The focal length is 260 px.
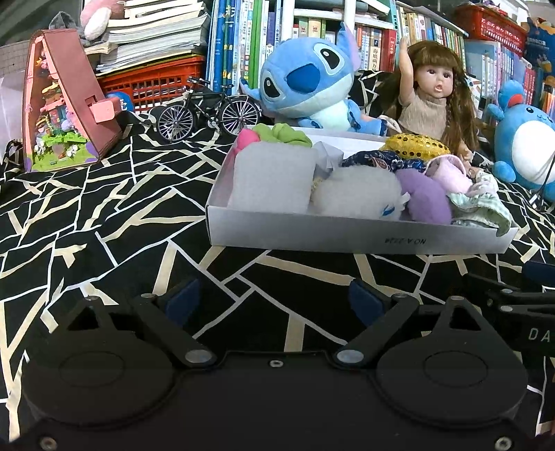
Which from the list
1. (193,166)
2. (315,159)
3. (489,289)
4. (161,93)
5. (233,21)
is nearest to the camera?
(489,289)

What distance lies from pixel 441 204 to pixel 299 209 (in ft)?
0.432

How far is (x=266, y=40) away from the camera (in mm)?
391

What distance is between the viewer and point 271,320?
14.1cm

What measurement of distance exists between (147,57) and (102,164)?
7.73 inches

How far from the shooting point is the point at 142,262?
17.0 cm

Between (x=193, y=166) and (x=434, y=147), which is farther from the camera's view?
(x=193, y=166)

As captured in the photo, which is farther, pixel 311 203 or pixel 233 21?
pixel 233 21

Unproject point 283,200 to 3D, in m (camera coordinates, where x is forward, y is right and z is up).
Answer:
(0.184, 0.006, 0.013)

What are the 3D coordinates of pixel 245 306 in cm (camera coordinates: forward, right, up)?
(14.8, -1.8, -5.2)

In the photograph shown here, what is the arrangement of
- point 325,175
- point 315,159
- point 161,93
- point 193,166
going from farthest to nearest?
point 161,93 → point 193,166 → point 325,175 → point 315,159

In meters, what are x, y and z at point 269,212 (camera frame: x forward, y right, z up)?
(0.171, -0.005, 0.004)

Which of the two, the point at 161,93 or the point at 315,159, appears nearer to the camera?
the point at 315,159

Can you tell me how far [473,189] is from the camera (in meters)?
0.203

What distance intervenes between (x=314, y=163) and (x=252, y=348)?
0.136m

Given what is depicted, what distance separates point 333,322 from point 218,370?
0.334 ft

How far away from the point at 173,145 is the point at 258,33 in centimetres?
25.6

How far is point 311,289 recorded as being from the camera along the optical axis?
0.529 ft

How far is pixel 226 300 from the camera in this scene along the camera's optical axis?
151 millimetres

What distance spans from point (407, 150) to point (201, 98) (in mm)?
325

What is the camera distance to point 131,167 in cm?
30.2

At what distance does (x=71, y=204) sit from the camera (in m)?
0.223

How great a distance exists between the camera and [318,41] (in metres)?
0.303
